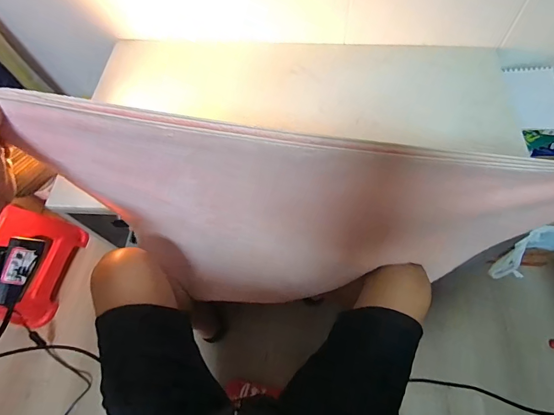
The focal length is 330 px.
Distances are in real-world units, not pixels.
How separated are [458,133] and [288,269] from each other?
46.0cm

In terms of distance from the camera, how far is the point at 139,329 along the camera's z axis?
57.1 cm

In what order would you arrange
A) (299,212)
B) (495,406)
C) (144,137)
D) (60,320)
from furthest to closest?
(60,320) → (495,406) → (299,212) → (144,137)

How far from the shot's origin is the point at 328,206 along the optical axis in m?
0.504

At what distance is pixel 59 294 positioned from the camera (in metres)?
1.040

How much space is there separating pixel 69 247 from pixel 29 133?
2.483 ft

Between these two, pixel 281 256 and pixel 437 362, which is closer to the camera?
pixel 281 256

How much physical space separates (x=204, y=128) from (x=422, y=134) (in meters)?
0.514

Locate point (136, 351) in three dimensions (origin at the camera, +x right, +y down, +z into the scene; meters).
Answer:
(-0.224, 0.233, 0.561)

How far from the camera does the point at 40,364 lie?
940 millimetres

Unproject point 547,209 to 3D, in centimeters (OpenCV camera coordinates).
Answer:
(33.0, 0.2, 37.2)

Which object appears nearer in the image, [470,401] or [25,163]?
[25,163]

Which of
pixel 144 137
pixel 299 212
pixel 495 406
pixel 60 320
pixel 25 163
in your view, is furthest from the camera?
pixel 60 320

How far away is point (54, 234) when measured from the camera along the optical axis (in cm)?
100.7

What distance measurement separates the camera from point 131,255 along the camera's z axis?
591 mm

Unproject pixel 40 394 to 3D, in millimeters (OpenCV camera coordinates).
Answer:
(-600, 479, 913)

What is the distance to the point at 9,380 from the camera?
913 mm

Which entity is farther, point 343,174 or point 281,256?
point 281,256

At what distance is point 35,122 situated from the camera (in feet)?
1.283

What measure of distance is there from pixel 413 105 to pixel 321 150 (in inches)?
19.26

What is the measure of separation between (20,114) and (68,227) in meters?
0.757

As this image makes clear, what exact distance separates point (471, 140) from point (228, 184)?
1.632 ft

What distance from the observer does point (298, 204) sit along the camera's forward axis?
1.743ft
